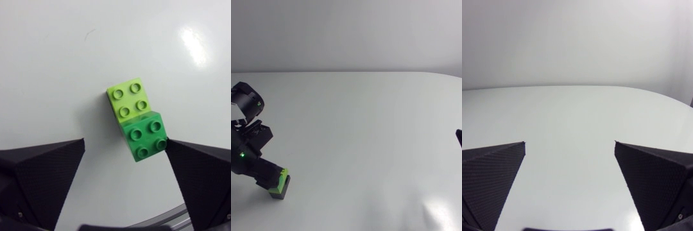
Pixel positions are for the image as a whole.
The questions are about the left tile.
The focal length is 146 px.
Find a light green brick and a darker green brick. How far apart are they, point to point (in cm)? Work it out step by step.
Light green brick: at (130, 99), depth: about 12.5 cm
Darker green brick: at (145, 134), depth: about 10.8 cm
Offset in the image plane: about 2.9 cm
Depth offset = 12.5 - 10.8 = 1.7 cm
Distance = sqrt(offset in the image plane^2 + depth offset^2) = sqrt(2.9^2 + 1.7^2) = 3.4 cm
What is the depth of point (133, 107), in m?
0.125
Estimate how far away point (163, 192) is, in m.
0.199
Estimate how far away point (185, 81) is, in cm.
18.8
